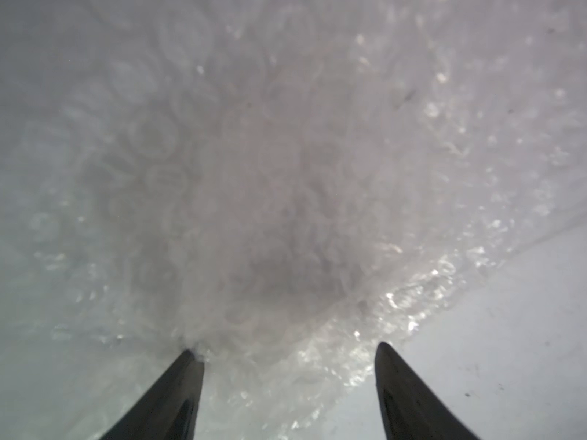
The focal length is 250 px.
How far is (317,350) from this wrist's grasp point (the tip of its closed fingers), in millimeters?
9

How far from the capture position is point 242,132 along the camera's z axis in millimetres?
62

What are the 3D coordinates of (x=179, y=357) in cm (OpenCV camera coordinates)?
(-3.8, 4.3, 8.3)

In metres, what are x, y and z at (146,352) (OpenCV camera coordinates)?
(-0.051, 0.043, 0.086)

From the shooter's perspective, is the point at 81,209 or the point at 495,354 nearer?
the point at 81,209

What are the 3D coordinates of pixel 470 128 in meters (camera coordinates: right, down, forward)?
(0.050, -0.024, 0.069)

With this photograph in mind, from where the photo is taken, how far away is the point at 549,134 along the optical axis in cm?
7.2

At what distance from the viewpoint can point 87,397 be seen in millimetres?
92

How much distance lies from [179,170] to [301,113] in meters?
0.03

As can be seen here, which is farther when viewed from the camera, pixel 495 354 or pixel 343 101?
pixel 495 354

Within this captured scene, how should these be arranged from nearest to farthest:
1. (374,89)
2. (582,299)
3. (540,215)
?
1. (374,89)
2. (540,215)
3. (582,299)

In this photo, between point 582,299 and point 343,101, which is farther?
point 582,299

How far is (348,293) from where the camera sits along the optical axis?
8.7 cm

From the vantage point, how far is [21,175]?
5.9cm

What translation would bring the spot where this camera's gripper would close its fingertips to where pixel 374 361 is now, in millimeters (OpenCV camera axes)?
(34, 7, 10)

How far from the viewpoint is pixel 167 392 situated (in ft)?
0.23

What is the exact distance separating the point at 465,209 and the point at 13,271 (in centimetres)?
13.3

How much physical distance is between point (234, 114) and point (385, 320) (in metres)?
0.09

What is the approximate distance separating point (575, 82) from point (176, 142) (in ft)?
0.35

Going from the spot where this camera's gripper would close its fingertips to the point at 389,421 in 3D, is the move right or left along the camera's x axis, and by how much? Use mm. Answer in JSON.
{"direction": "right", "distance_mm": 32}

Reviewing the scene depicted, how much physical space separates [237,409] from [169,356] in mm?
41

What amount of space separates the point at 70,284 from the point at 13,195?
0.03 meters

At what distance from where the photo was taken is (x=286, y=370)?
10.1 cm

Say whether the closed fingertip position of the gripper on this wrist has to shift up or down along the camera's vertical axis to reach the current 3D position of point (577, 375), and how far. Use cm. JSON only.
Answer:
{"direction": "down", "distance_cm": 2.9}

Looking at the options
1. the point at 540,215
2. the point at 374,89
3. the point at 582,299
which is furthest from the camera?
the point at 582,299

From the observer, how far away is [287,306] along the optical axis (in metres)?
0.09

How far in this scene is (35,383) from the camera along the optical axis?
86 mm
